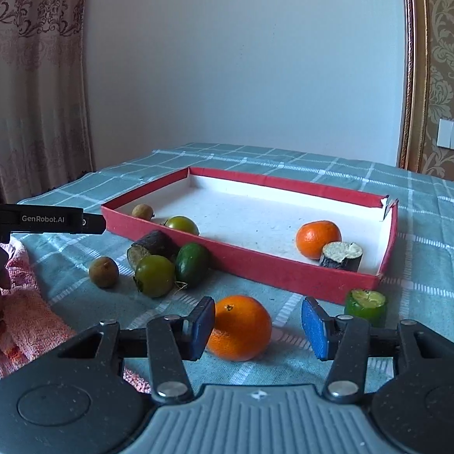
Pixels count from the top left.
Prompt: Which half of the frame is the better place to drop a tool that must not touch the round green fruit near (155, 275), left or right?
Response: right

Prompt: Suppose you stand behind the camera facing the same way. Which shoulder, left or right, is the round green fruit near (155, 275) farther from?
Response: right

